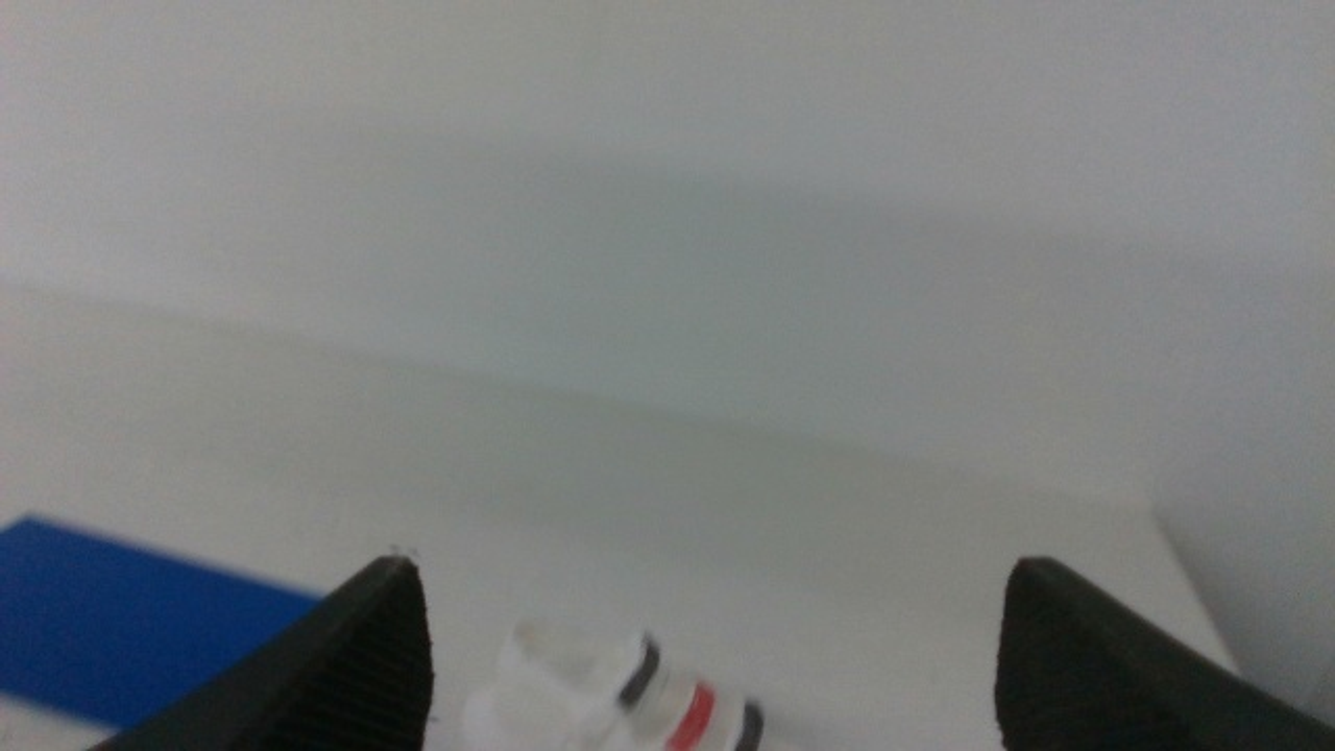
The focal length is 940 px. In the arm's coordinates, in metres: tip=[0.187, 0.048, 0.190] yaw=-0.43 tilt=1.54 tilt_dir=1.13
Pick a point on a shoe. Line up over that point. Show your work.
Shoe: pixel (616, 699)
Going straight down, the gripper lands: below the image
Gap right in the image ≈ 0.003 m
Gap up in the image ≈ 0.187 m
Image right, in the arm's axes = (cos(yaw), sin(yaw)) = (cos(-0.43), sin(-0.43)) = (0.909, -0.417)
Image up, in the arm's axes = (-sin(yaw), cos(yaw)) = (0.417, 0.909)
Move = gap right · image right + gap up · image up = 0.003 · (0.909, -0.417) + 0.187 · (0.417, 0.909) = (0.081, 0.169) m
Target = tip + move = (0.187, 0.048) + (0.081, 0.169) = (0.268, 0.217) m
Distance to move = √(0.081² + 0.169²) = 0.187 m
Lined up before moving (within 0.02 m)? 0.187 ≥ 0.02, so no
